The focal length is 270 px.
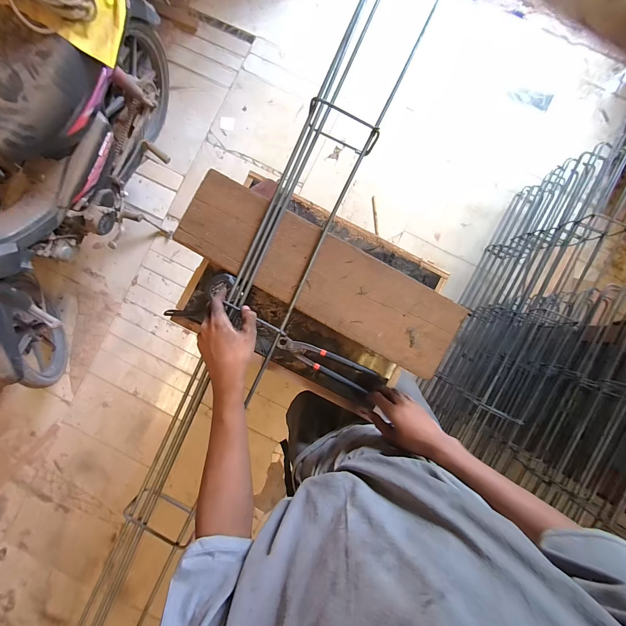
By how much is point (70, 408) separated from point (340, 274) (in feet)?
6.472

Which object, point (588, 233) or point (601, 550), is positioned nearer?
point (601, 550)

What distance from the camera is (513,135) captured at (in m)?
1.581

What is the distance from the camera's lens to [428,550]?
241 mm

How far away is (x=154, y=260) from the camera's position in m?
1.549

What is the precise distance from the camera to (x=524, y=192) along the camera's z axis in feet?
4.808

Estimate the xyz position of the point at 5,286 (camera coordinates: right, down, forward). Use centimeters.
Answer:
(-113.3, -9.8, 101.2)

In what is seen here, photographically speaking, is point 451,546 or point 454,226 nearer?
point 451,546

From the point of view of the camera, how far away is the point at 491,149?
5.053 feet

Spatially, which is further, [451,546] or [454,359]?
[454,359]

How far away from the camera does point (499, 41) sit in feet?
5.220

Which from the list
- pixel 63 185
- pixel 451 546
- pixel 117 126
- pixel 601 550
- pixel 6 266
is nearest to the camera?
pixel 451 546

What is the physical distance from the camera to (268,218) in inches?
17.34

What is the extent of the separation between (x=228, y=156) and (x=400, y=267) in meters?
1.405

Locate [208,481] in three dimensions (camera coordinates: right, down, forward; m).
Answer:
(-0.139, 0.223, 0.365)

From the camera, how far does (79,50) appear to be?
87.6 cm

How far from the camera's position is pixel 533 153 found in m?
1.502

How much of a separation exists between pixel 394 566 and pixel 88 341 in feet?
6.289

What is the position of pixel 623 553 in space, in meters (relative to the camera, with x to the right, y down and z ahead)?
(0.311, 0.240, 0.275)

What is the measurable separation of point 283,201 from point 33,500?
2.258 meters

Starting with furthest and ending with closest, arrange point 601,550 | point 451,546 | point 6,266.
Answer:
point 6,266 > point 601,550 > point 451,546

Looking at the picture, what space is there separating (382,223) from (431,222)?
10.85 inches

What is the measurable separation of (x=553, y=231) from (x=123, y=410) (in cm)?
228.7
